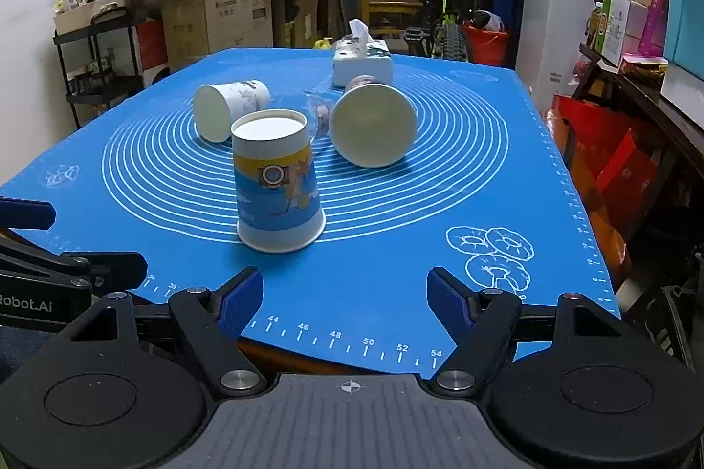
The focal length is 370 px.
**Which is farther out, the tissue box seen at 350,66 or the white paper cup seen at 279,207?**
the tissue box

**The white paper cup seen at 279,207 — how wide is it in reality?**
5.6 cm

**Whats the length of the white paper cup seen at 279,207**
10.2 cm

